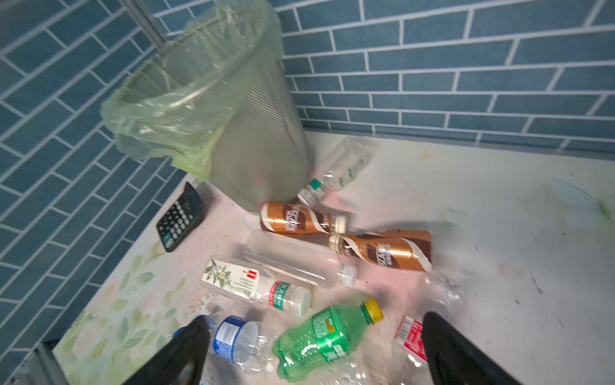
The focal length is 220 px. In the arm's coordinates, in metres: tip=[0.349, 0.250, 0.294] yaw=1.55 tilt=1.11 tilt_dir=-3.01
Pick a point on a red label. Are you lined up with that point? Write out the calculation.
Red label: at (413, 342)
Going straight down, the gripper lands at: (370, 354)
Gap right in the image ≈ 0.056 m
Gap up in the image ≈ 0.008 m
Image right, in the arm's axes = (cos(yaw), sin(yaw)) = (cos(1.55), sin(1.55)) = (0.021, 1.000)
Image up, in the arm's axes = (-sin(yaw), cos(yaw)) = (-1.000, 0.021)
Move = gap right · image right + gap up · image up = 0.056 · (0.021, 1.000) + 0.008 · (-1.000, 0.021) = (-0.007, 0.056) m
New position = tip + move = (0.349, 0.250) + (-0.007, 0.056) = (0.342, 0.306) m
Length of the move = √((-0.007)² + 0.056²) = 0.056 m
Lined up (within 0.02 m)? 0.056 ≥ 0.02, so no
